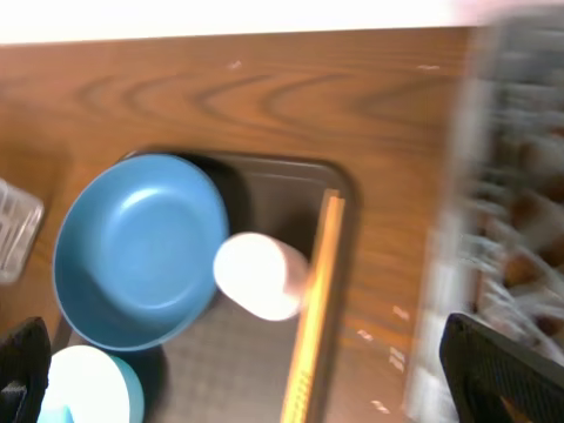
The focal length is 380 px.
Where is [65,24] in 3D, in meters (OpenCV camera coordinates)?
(-0.326, -0.283, 0.541)

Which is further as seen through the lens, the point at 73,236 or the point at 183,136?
the point at 183,136

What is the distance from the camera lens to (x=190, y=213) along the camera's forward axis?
1.388ft

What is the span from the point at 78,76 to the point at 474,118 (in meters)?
0.528

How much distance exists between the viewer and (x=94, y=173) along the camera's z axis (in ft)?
1.572

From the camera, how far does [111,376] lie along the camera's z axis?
0.355 metres

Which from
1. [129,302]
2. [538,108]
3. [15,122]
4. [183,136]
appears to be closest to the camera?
[538,108]

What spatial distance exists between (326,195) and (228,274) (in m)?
0.143

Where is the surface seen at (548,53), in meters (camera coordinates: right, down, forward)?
(0.220, -0.132, 0.336)

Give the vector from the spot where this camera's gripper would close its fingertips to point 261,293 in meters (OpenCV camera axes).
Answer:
(-0.008, 0.029, 0.201)

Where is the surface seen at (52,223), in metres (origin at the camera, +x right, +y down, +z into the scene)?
(-0.299, 0.016, 0.470)

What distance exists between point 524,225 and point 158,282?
0.353 meters

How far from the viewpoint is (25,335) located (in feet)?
0.241

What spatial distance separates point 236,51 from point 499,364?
48.6 centimetres

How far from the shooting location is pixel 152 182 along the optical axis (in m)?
0.432

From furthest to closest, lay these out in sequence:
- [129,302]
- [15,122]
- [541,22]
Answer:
[15,122]
[129,302]
[541,22]

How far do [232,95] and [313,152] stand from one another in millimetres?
132

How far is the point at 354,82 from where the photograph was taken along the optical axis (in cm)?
43.3

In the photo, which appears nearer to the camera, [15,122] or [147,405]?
[147,405]

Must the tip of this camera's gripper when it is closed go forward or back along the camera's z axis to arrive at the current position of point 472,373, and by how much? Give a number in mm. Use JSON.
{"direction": "back", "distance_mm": 19}

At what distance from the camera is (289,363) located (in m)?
0.357

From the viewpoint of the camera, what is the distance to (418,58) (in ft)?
1.390

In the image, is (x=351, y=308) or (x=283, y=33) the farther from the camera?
(x=283, y=33)

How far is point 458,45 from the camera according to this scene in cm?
41.8

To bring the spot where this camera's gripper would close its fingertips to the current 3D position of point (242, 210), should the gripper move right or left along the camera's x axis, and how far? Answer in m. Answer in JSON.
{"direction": "left", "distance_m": 0.035}

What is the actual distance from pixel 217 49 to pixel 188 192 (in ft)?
0.670

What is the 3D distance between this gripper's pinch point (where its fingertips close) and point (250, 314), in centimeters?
29.3
